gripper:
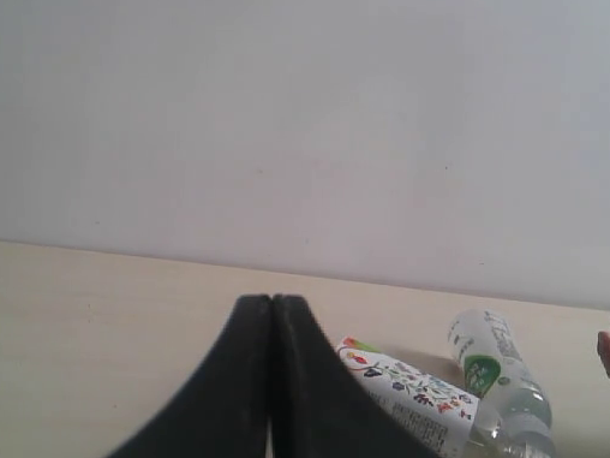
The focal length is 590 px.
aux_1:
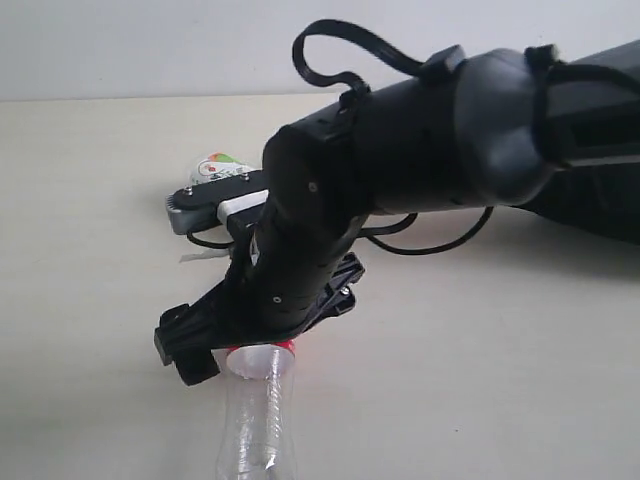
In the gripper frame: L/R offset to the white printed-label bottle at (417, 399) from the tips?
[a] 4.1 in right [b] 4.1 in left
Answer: [a] 4.1 in right
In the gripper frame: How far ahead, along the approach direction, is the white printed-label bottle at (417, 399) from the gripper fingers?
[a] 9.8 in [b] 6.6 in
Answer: [a] 9.8 in
